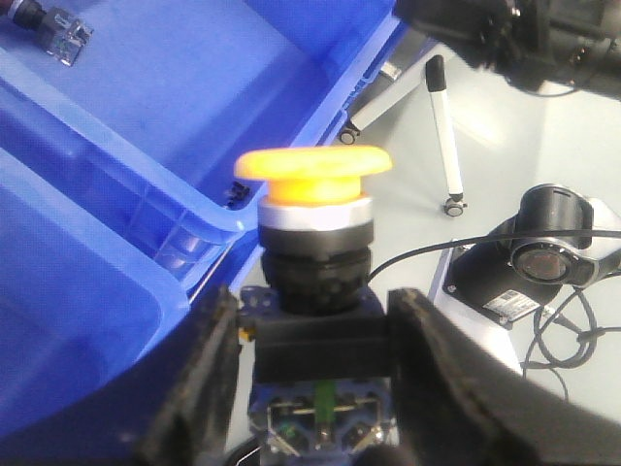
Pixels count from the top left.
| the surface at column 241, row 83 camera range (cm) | 58 |
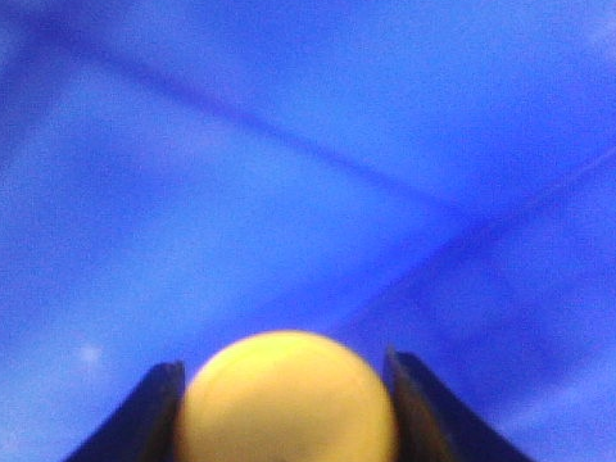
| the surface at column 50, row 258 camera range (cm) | 12 |
